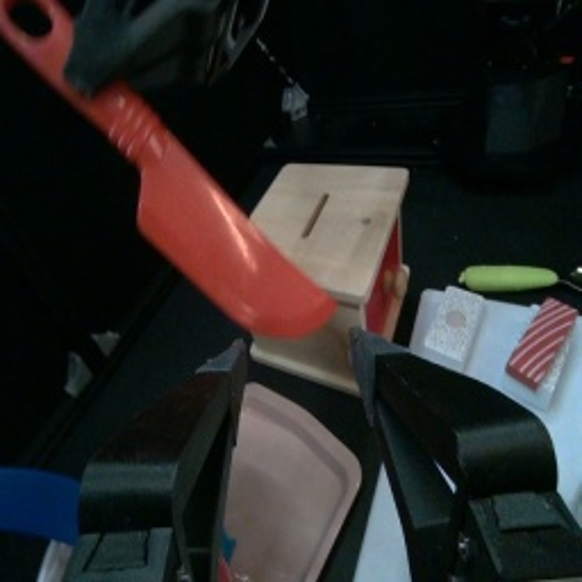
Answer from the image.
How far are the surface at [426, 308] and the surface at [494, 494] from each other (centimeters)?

approx 33.7 centimeters

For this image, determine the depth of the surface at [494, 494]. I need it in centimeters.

Looks like 7.2 centimeters.

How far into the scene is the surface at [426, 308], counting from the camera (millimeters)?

Maybe 391 millimeters.

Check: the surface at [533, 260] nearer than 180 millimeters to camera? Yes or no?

No.

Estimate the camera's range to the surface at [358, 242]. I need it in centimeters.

Looks like 31.4 centimeters.

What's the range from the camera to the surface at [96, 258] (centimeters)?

Approximately 43.5 centimeters.

